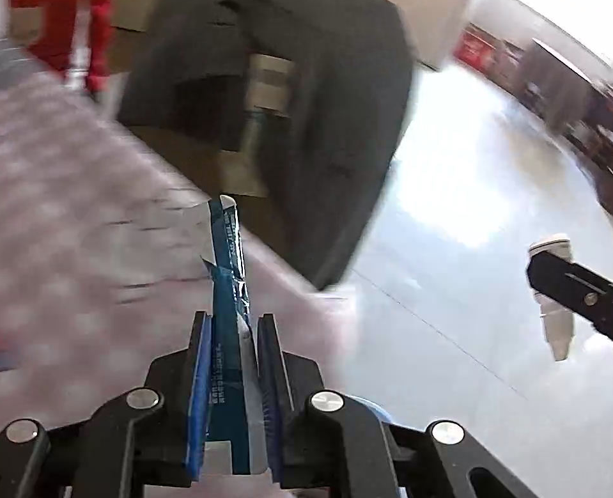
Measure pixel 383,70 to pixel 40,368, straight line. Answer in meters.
0.509 metres.
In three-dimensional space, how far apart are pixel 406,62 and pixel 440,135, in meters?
1.814 metres.
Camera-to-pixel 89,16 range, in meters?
0.649 metres.
